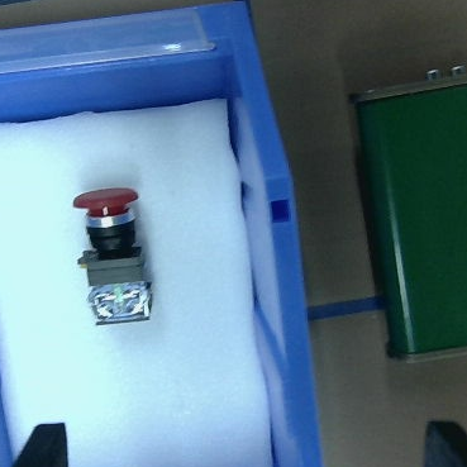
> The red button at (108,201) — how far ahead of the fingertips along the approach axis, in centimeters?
18.0 cm
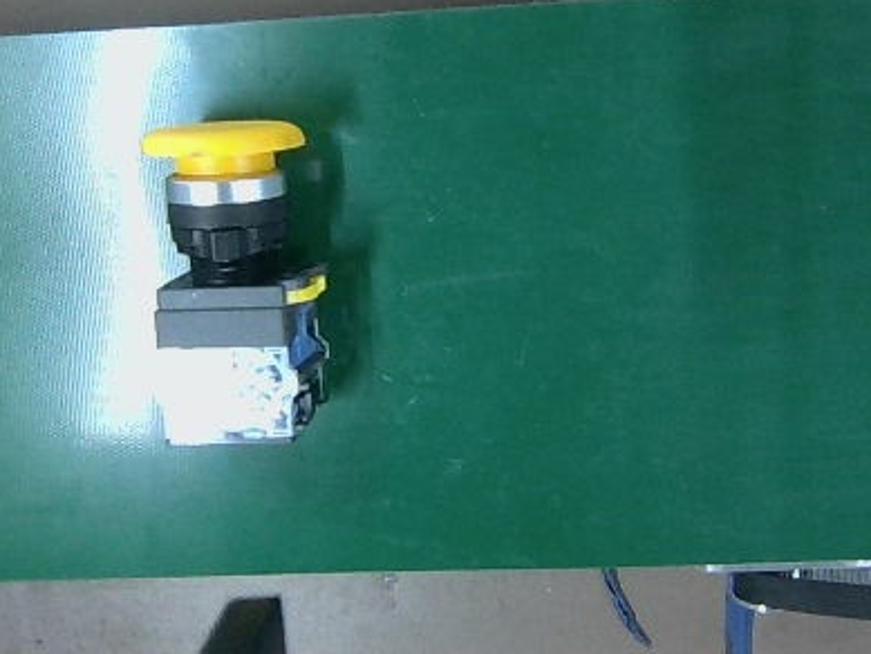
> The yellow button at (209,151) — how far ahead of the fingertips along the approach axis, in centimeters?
10.3 cm
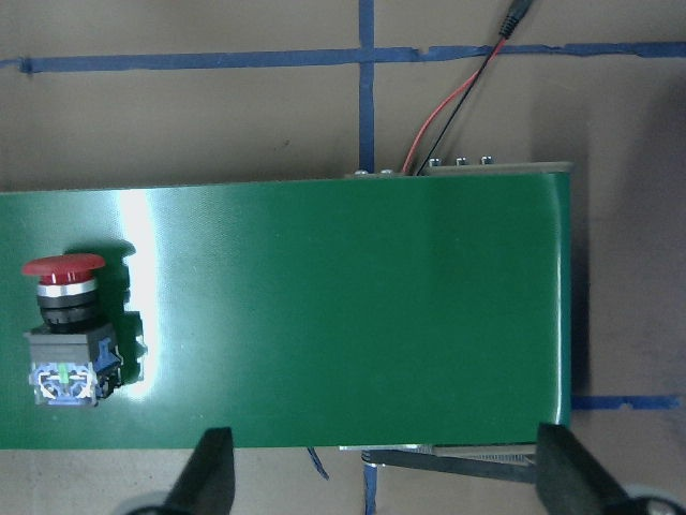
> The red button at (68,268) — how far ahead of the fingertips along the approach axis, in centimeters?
11.3 cm
